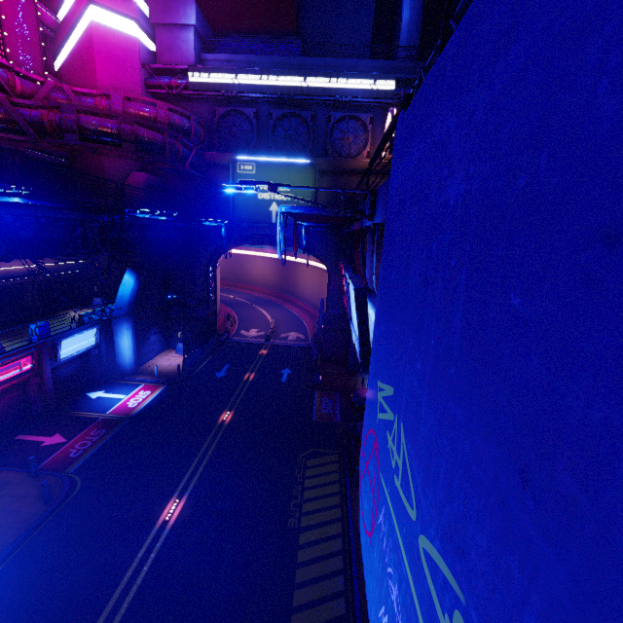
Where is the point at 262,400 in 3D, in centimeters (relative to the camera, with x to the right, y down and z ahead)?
(-369, 668, 2338)

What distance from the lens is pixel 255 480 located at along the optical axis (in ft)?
51.7

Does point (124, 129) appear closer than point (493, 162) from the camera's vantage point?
No

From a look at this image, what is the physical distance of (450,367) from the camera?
1.97m

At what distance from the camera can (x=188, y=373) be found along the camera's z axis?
87.5ft

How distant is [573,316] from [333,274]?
28.9 m

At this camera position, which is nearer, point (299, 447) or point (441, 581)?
point (441, 581)

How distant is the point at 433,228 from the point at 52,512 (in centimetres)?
1869

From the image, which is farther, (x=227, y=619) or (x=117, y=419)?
(x=117, y=419)

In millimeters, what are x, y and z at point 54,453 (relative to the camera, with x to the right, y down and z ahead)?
(-13884, 7637, 16797)

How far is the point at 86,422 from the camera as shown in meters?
19.5

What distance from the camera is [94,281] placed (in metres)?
29.4

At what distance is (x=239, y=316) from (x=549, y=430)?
46649 millimetres

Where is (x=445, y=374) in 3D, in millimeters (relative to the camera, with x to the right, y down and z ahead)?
(876, 411, 2039)

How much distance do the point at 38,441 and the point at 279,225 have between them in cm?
1997

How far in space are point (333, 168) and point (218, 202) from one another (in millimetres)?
10880

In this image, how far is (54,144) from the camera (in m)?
18.5

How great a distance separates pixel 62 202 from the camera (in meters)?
10.2

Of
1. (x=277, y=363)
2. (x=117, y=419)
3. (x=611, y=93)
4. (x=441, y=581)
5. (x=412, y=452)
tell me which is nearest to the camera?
(x=611, y=93)

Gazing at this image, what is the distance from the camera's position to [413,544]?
2.43m

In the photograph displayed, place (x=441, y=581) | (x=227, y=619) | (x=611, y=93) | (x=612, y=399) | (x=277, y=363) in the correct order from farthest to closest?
(x=277, y=363) > (x=227, y=619) > (x=441, y=581) > (x=611, y=93) > (x=612, y=399)

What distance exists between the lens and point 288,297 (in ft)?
188

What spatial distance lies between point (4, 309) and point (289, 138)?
2697cm
